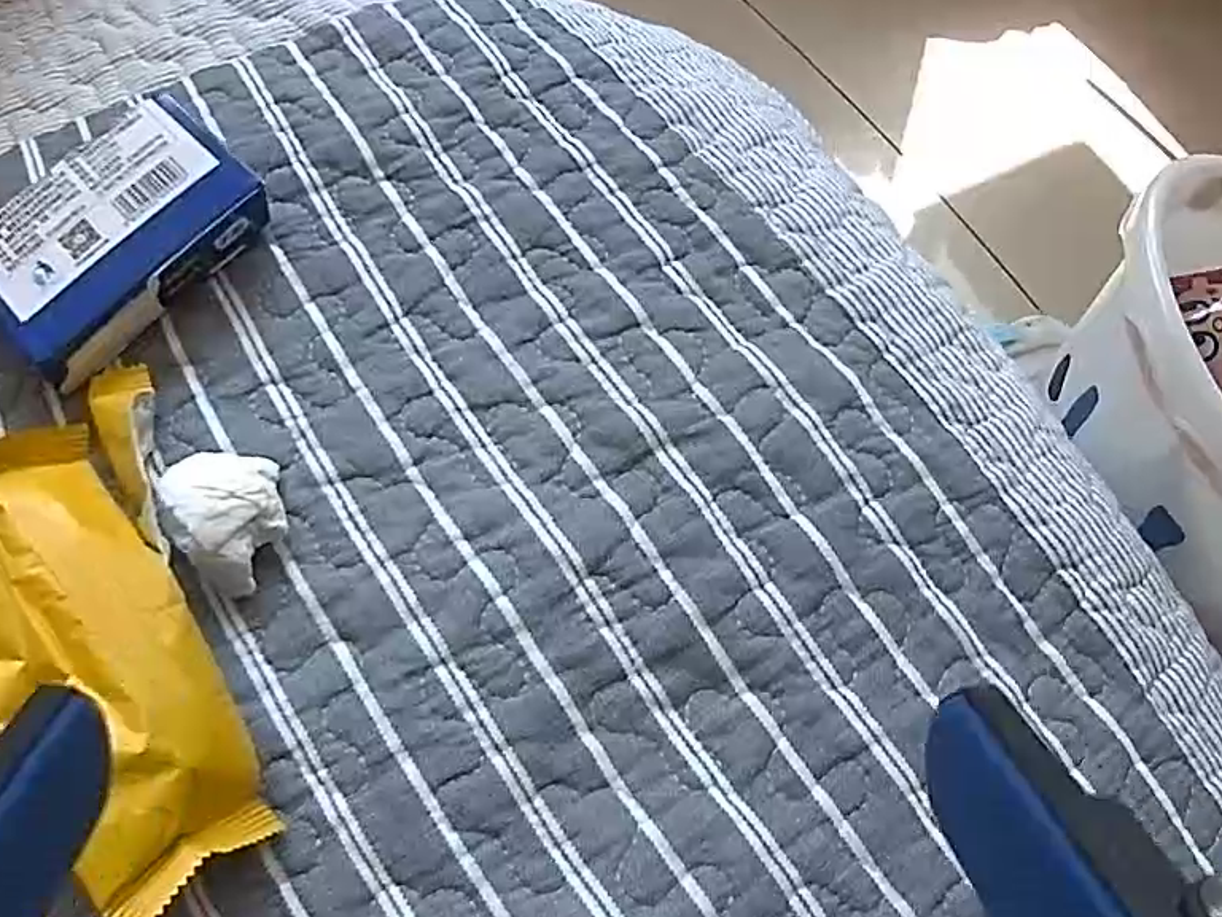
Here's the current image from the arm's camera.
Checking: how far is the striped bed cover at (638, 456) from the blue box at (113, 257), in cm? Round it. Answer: About 17 centimetres, straight-line.
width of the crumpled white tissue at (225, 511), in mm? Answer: It measures about 33 millimetres.
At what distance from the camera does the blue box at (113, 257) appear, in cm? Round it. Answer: Roughly 28 centimetres.
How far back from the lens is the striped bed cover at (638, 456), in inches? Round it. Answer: About 11 inches.
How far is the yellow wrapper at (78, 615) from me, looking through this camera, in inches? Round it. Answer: Around 8 inches.
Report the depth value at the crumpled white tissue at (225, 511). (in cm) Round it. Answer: The crumpled white tissue at (225, 511) sits about 24 centimetres away.
